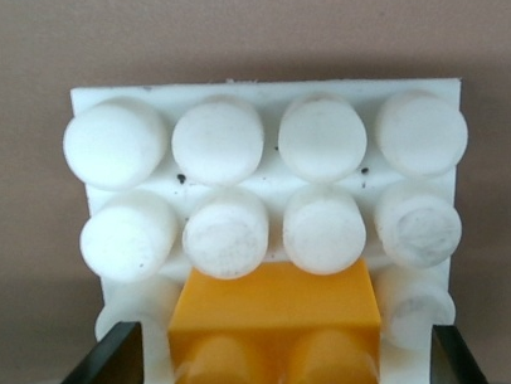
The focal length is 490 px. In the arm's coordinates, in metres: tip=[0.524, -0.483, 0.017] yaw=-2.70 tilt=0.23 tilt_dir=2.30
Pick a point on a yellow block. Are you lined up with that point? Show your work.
Yellow block: at (277, 302)
Where the gripper would land: (289, 334)
Error right in the picture: about -0.003 m
Error up in the picture: about 0.019 m
Picture right, in the arm's axes = (cos(yaw), sin(yaw)) = (cos(-2.70), sin(-2.70)) = (-0.904, -0.427)
Picture up, in the arm's axes = (-sin(yaw), cos(yaw)) = (0.427, -0.904)
Move = error right * picture right + error up * picture up = -0.003 * (-0.904, -0.427) + 0.019 * (0.427, -0.904) = (0.011, -0.016) m
Target = tip + move = (0.524, -0.483) + (0.011, -0.016) = (0.535, -0.499) m
Distance to move = sqrt(0.011^2 + (-0.016)^2) = 0.019 m
Lined up (within 0.02 m)? 0.019 < 0.02, so yes
